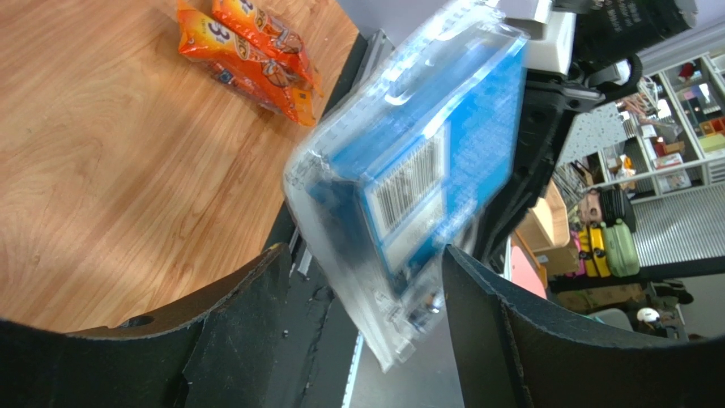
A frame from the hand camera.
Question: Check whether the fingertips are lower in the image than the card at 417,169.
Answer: Yes.

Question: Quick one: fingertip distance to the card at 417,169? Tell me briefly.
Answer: 4.8 centimeters from the fingertips.

